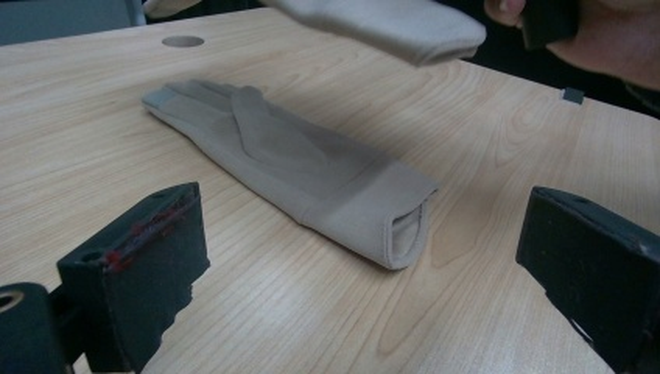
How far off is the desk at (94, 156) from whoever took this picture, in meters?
About 0.221 meters

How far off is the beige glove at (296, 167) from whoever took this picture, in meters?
About 0.231 meters

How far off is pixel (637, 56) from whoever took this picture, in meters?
About 0.153 meters

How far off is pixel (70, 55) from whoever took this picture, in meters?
About 0.351 meters

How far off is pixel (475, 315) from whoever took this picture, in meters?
About 0.155 meters

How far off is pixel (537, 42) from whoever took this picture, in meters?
About 0.168 meters

